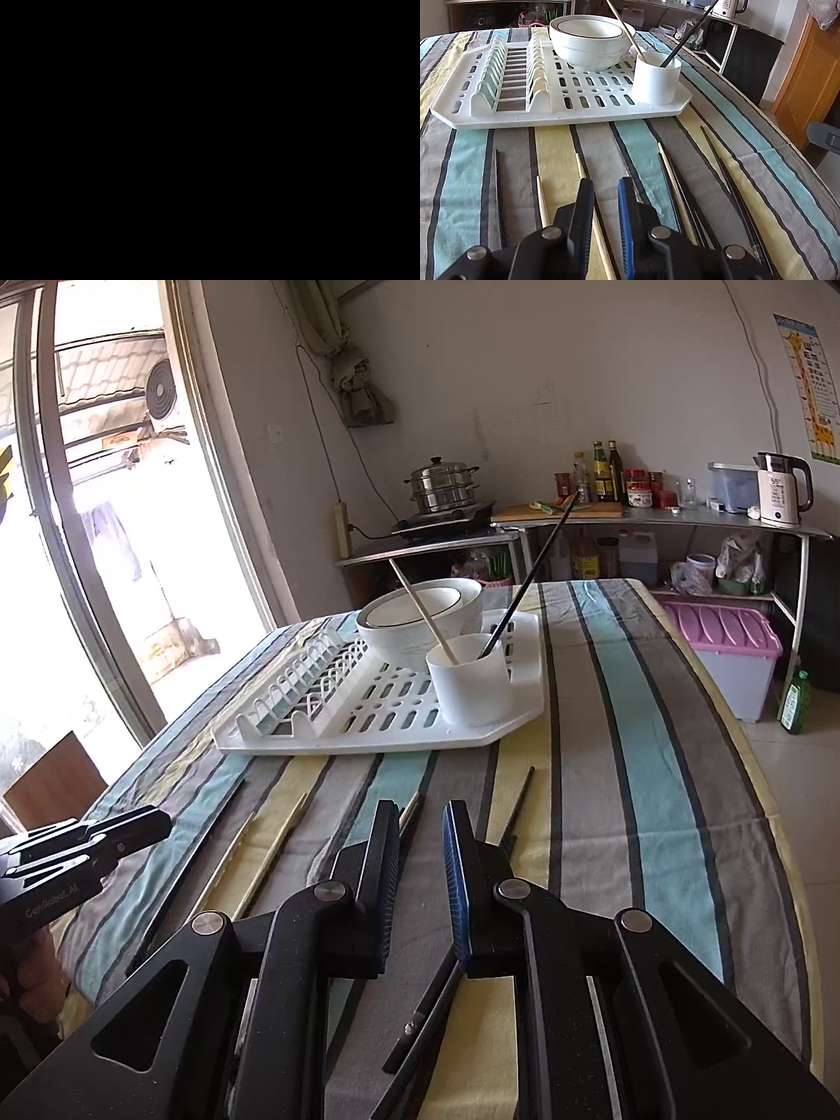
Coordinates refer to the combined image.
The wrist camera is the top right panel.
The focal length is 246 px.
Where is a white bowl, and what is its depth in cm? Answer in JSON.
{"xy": [588, 47], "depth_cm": 36.3}
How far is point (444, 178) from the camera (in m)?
0.21
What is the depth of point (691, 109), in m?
0.38
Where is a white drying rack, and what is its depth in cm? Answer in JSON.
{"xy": [568, 118], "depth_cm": 29.0}
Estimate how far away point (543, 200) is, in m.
0.21
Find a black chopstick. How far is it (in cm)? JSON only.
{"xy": [499, 195], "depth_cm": 20.8}
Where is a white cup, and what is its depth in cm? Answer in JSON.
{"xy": [656, 83], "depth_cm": 33.1}
